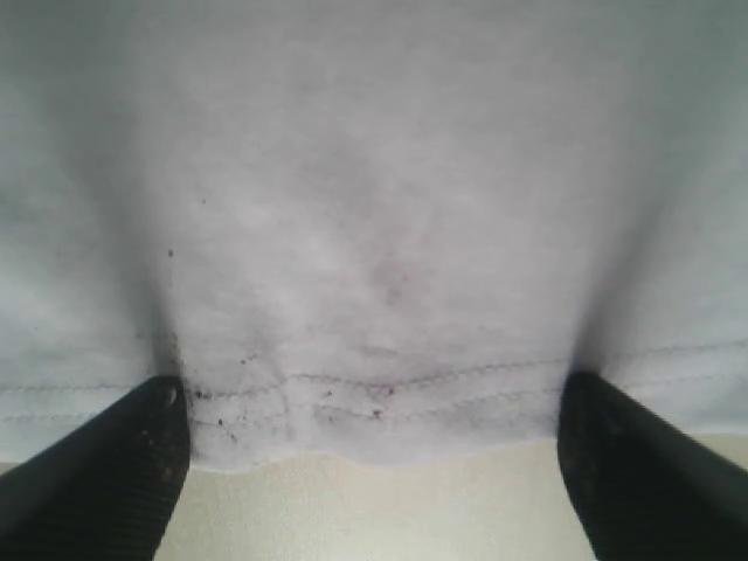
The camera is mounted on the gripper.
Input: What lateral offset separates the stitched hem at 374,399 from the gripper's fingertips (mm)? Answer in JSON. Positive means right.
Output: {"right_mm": 1}
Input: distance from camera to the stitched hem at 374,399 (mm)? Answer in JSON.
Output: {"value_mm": 123}
